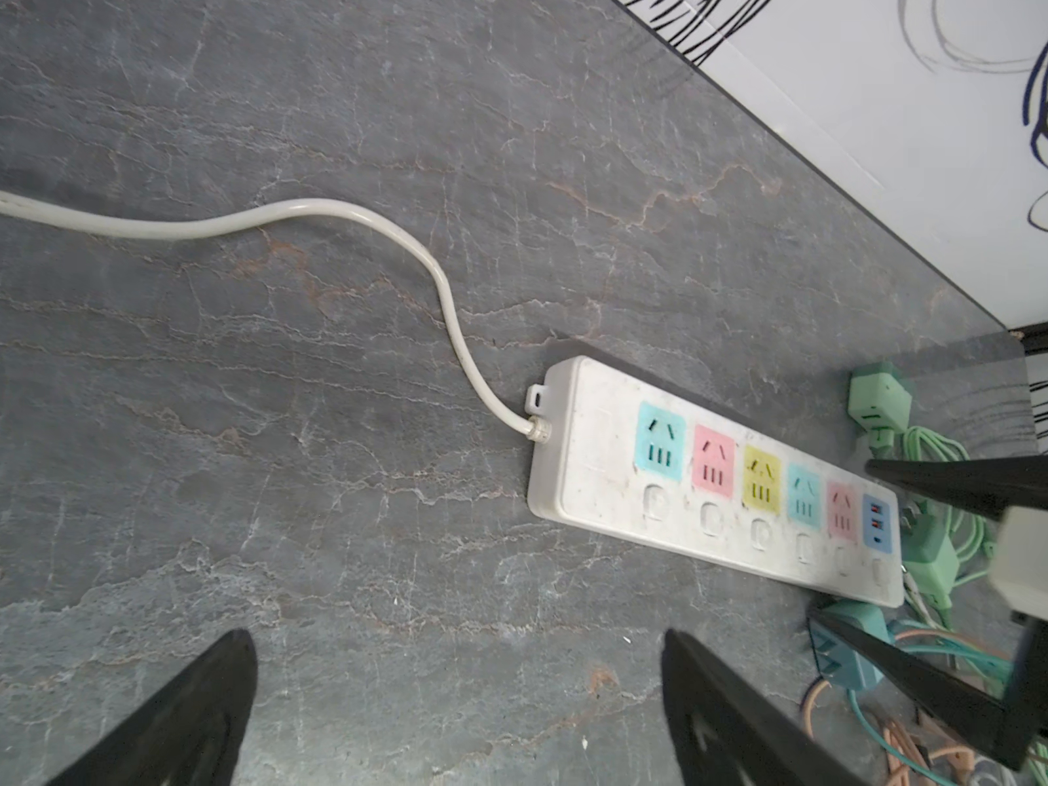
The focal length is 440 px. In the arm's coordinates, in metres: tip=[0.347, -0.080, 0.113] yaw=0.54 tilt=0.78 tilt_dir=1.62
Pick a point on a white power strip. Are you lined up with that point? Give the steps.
White power strip: pixel (648, 470)
Spot straight below the gripper: (354, 568)
Gap right in the picture ≈ 0.144 m
Gap up in the picture ≈ 0.041 m
Picture right, in the arm's axes = (cos(yaw), sin(yaw)) = (cos(0.54), sin(0.54)) = (0.858, 0.514)
Picture up, in the arm's axes = (-sin(yaw), cos(yaw)) = (-0.514, 0.858)
Move = gap right × picture right + gap up × picture up = 0.144 × (0.858, 0.514) + 0.041 × (-0.514, 0.858) = (0.102, 0.109) m
New position = tip + move = (0.347, -0.080) + (0.102, 0.109) = (0.449, 0.029) m
Length of the move = √(0.102² + 0.109²) = 0.149 m
Lined up (within 0.02 m)? 0.149 ≥ 0.02, so no
